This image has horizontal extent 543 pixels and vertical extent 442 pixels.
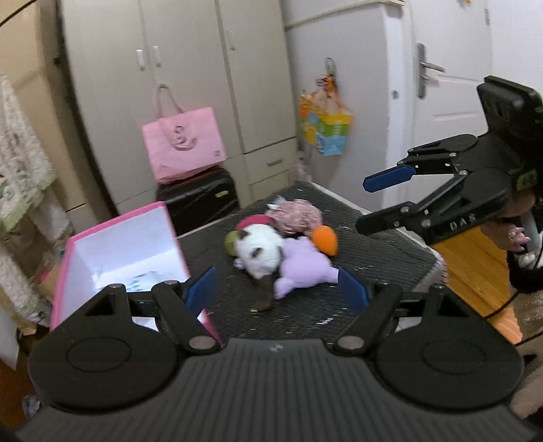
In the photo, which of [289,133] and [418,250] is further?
[289,133]

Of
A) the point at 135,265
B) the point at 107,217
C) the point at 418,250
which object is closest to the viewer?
the point at 418,250

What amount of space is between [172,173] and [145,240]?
23.65 inches

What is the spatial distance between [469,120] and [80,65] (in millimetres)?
1844

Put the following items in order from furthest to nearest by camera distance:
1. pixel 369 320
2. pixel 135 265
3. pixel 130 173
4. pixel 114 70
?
pixel 130 173 → pixel 114 70 → pixel 135 265 → pixel 369 320

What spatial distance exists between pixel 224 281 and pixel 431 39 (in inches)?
42.93

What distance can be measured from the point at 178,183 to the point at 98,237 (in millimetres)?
688

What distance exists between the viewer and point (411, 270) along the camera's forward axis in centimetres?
35.9

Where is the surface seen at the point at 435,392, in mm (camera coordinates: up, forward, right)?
(-39, 35, 35)

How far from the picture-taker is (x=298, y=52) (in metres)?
1.11

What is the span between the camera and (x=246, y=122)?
1.21 metres

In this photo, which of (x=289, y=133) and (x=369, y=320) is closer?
(x=369, y=320)

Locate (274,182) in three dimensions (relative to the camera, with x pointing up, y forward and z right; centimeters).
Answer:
(15.6, 147.4, 0.2)

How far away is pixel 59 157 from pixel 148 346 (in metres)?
1.30

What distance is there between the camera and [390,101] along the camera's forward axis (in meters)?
0.76

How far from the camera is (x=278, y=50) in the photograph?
1.12 metres

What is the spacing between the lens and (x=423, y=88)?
0.77 metres

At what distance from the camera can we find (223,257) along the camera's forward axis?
0.45 m

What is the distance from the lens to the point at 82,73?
69.9cm

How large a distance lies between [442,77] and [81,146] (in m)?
1.75

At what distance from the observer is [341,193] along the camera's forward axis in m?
1.25

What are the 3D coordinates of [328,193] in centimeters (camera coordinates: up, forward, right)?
(4.0, 60.9, 13.3)

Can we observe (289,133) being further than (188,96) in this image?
Yes
